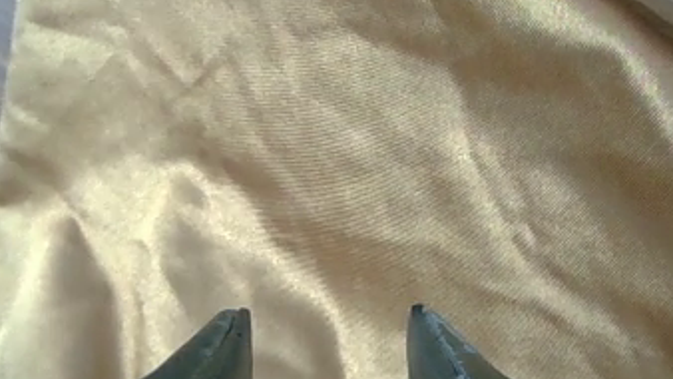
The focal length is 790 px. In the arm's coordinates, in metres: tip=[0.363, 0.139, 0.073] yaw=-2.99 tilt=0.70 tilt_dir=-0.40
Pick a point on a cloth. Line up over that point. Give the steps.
Cloth: pixel (321, 98)
Going straight down, the gripper lands at: (476, 200)
Gap right in the picture ~ -0.047 m
Gap up in the picture ~ 0.015 m
Picture right, in the arm's axes = (cos(yaw), sin(yaw)) = (cos(-2.99), sin(-2.99)) = (-0.989, -0.151)
Picture up, in the arm's axes = (-sin(yaw), cos(yaw)) = (0.151, -0.989)
Move = gap right * picture right + gap up * picture up = -0.047 * (-0.989, -0.151) + 0.015 * (0.151, -0.989) = (0.049, -0.008) m
Target = tip + move = (0.363, 0.139) + (0.049, -0.008) = (0.412, 0.131) m
Distance to move = sqrt(0.049**2 + (-0.008)**2) = 0.050 m
Lined up before the move (within 0.02 m)? 0.050 >= 0.02, so no
